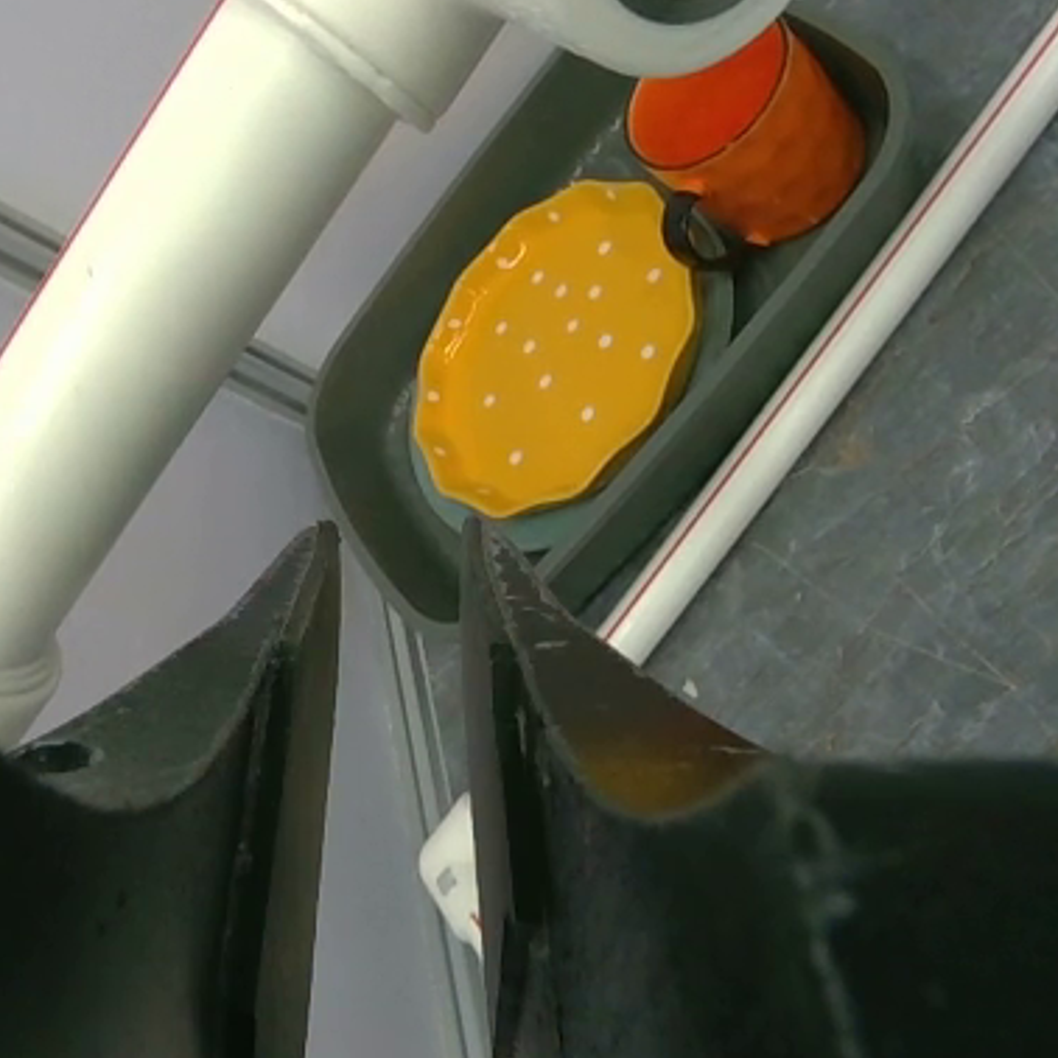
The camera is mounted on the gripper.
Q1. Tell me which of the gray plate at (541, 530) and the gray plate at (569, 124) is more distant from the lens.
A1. Farther: the gray plate at (569, 124)

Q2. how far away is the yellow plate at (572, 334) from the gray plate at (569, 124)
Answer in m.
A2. It's about 0.14m.

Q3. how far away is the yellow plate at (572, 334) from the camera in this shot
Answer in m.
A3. Somewhere near 0.59m.

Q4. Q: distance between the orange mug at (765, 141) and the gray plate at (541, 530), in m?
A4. approx 0.21m

